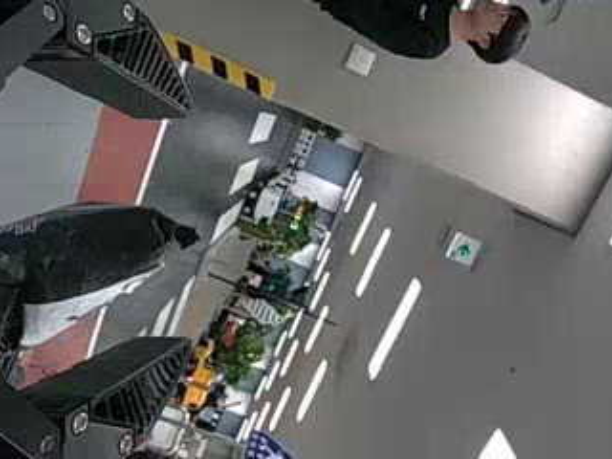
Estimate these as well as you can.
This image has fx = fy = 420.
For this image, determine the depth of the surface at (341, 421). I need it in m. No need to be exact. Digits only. 5.27
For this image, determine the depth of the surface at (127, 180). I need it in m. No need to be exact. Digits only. 3.01
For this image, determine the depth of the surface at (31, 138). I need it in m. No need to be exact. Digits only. 1.84
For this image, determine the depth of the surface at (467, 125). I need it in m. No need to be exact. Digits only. 2.14
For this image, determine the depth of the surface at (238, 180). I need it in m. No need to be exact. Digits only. 7.24
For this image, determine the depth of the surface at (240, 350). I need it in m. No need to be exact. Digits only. 9.69
